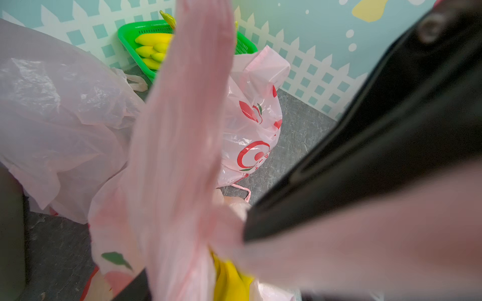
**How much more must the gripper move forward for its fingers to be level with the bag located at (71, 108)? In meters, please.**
I'd say 0.15 meters.

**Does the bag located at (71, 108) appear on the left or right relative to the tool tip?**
Should be left.

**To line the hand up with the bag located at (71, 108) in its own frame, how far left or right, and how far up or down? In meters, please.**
The gripper should go 0.22 meters left and 0.03 meters up.

